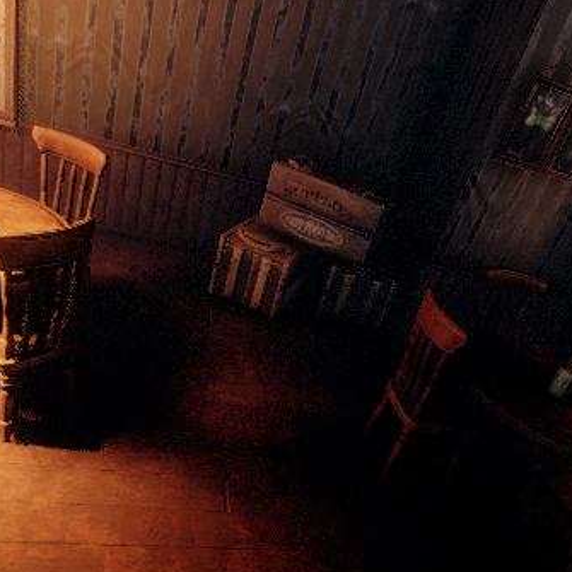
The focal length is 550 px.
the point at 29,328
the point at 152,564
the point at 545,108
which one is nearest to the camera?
the point at 152,564

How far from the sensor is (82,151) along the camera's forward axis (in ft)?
13.3

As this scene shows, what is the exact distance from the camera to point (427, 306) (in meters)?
3.29

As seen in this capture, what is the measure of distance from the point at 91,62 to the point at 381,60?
8.70 ft

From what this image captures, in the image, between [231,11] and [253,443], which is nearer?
[253,443]

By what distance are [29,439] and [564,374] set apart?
3.27m

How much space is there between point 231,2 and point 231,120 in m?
0.94

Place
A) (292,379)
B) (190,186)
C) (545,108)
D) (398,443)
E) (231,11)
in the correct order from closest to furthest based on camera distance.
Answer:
(398,443) → (292,379) → (545,108) → (231,11) → (190,186)

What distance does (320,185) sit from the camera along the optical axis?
5.03 metres

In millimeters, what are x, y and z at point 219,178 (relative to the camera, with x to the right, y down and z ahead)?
(-658, -1024, 5833)

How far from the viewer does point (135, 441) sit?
10.6ft

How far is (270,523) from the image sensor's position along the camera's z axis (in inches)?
115

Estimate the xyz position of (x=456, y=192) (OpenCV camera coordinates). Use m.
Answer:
(1.53, -0.79, 5.02)

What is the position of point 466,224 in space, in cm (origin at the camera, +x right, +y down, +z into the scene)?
(167, -52, 509)

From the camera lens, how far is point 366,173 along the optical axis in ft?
20.0

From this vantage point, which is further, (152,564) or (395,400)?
(395,400)

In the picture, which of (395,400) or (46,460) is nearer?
(46,460)

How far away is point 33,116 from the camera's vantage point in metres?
5.38

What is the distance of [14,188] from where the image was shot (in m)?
5.58

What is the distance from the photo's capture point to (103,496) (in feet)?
9.20

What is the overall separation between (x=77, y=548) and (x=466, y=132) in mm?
4488

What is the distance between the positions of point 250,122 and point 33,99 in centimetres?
194

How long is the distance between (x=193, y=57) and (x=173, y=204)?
1.35 metres
